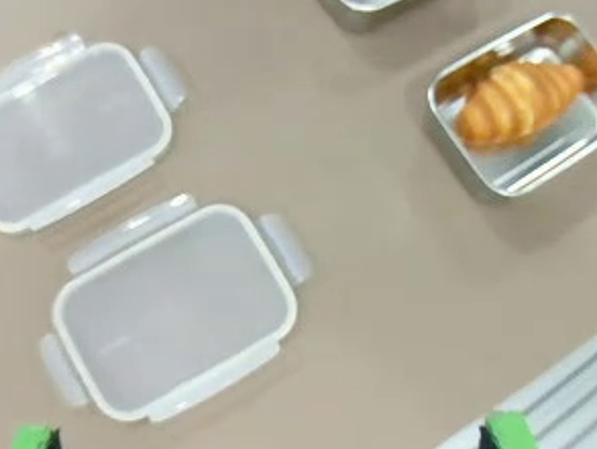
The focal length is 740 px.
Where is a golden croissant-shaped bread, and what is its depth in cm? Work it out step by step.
Position in the image: (520, 98)
Opposite edges: (492, 72), (542, 129)
Apparent span = sqrt((542 - 492)^2 + (129 - 72)^2) = 76 px
True span: about 6.9 cm
Distance = focal length * true span / apparent span = 740 * 6.9 / 76 = 67.2 cm
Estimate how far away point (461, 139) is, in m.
0.665
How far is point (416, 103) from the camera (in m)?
0.676
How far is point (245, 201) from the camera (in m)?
0.645
